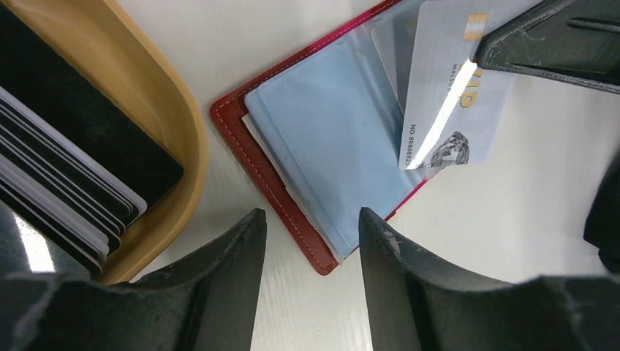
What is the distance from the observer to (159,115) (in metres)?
0.12

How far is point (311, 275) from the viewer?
16.8 cm

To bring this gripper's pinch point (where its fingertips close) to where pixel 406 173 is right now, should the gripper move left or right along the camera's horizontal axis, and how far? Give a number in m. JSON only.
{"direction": "right", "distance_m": 0.055}

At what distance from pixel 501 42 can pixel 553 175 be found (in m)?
0.18

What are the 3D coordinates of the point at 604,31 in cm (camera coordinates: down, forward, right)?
(-6.2, 13.5, 12.5)

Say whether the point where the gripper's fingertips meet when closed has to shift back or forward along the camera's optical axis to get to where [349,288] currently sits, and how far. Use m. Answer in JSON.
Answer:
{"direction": "forward", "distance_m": 0.031}

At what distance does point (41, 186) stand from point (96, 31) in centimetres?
5.8

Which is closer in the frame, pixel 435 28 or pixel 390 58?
pixel 435 28

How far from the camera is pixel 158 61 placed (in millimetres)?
89

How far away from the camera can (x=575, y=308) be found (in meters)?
0.03

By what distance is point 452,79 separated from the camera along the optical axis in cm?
15.6

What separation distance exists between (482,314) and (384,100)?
0.468ft

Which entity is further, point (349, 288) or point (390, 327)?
point (349, 288)

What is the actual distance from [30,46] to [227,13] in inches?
2.77

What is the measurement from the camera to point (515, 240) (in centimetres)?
25.1

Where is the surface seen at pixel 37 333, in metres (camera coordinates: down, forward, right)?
(0.015, 0.031, -0.027)

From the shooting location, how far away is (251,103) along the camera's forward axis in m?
0.14

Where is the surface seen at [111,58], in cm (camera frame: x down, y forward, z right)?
(-4.3, 11.5, -7.5)

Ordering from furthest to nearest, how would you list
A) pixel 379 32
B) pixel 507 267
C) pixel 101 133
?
pixel 507 267 → pixel 379 32 → pixel 101 133

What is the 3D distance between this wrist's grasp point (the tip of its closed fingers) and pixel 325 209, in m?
0.01

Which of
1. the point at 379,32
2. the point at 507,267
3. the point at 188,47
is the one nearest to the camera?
the point at 188,47

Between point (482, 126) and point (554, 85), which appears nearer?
point (482, 126)

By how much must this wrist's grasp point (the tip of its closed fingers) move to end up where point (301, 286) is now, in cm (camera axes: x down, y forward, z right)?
(3.9, 1.7, -0.5)

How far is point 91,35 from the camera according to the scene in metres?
0.11

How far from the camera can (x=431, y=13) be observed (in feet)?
0.46

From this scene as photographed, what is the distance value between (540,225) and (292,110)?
244 mm

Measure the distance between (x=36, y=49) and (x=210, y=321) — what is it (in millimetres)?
104
